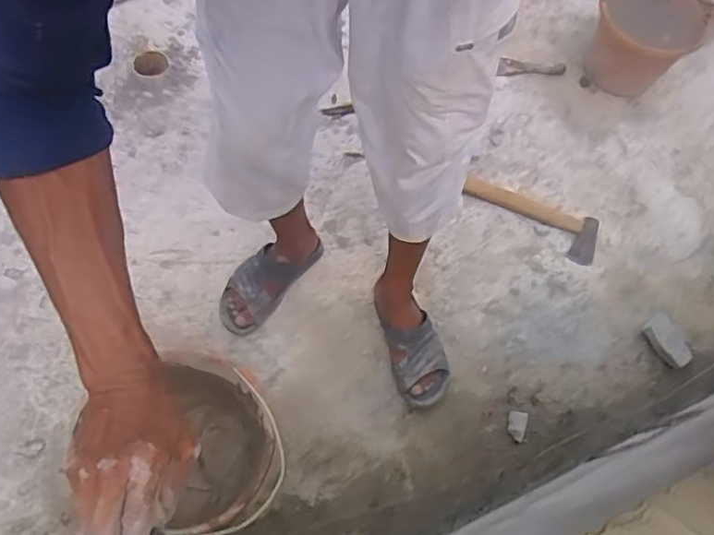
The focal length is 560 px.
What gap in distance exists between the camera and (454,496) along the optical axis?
1008 millimetres

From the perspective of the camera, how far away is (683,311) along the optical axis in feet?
4.011

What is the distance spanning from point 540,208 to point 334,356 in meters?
0.622

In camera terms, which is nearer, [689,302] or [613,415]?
[613,415]

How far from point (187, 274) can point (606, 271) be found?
920mm

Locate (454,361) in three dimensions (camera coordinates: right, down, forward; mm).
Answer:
(198, 190, 1130)

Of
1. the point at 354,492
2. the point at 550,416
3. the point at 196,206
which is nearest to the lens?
the point at 354,492

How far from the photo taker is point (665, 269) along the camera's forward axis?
1267mm

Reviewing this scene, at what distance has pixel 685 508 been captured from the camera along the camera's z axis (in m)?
0.394

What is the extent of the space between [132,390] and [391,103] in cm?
49.3

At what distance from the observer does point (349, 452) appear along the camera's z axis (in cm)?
102.9

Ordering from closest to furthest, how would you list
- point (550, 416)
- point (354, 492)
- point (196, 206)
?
point (354, 492) < point (550, 416) < point (196, 206)

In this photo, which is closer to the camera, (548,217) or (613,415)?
(613,415)

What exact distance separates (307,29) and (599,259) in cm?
92.0

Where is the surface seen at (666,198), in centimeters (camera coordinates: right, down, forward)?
(78.2, -17.4, 139.5)

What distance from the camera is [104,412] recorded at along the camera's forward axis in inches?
16.56

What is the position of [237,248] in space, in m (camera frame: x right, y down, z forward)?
(-0.256, -0.041, 1.218)

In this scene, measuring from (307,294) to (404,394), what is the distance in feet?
0.940

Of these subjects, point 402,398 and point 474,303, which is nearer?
point 402,398

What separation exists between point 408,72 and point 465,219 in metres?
0.666

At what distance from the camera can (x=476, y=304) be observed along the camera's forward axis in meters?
1.199

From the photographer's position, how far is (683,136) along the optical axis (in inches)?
59.36

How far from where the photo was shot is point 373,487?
1.006 meters
